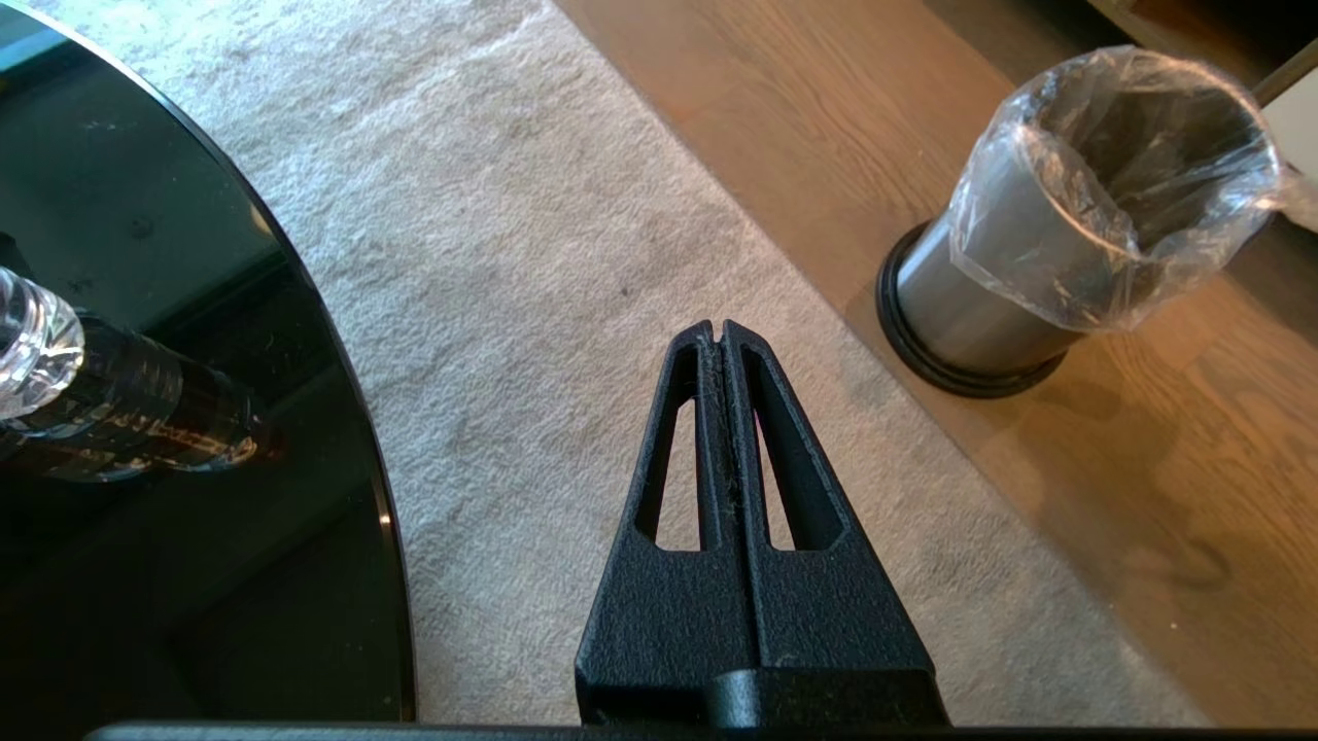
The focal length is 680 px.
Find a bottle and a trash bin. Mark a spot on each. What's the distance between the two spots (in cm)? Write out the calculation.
Bottle: pixel (116, 410), depth ~ 30.6 cm
Trash bin: pixel (1050, 222), depth ~ 49.5 cm
Offset across the image ~ 55.2 cm
Depth offset = 49.5 - 30.6 = 18.9 cm
Straight-line distance = sqrt(offset across the image**2 + depth offset**2) = sqrt(55.2**2 + 18.9**2) = 58.3 cm
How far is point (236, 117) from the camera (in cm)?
87.5
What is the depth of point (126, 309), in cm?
32.5
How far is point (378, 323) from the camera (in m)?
0.787
